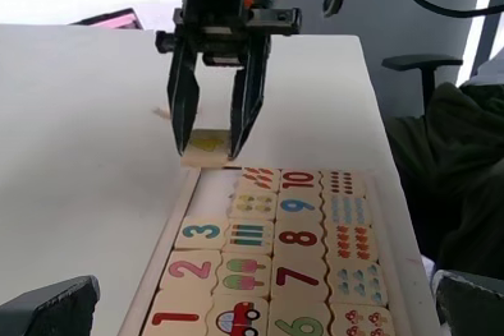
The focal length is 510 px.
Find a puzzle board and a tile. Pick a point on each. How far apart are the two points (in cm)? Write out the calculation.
Puzzle board: pixel (270, 282), depth ≈ 25.4 cm
Tile: pixel (237, 318), depth ≈ 23.2 cm
Gap in the image plane ≈ 2.3 cm
Depth gap = 25.4 − 23.2 = 2.2 cm
Distance = √(gap in the image plane² + depth gap²) = √(2.3² + 2.2²) = 3.2 cm
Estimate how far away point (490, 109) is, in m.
0.97
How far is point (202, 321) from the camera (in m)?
0.23
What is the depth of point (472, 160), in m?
0.94
